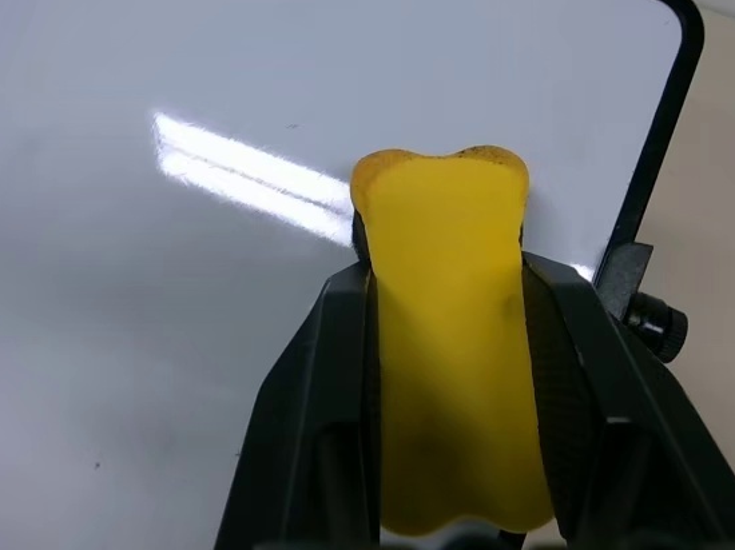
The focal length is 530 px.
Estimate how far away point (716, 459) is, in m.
0.06
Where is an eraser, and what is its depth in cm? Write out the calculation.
Location: (447, 323)
Edges: (438, 156), (464, 517)
Span in pixels = sqrt((464 - 438)**2 + (517 - 156)**2) = 362 px
Physical span ~ 6.4 cm
Distance = focal length * physical span / span in pixels = 530 * 6.4 / 362 = 9.4 cm
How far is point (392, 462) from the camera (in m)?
0.09
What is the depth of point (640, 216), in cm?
11.8
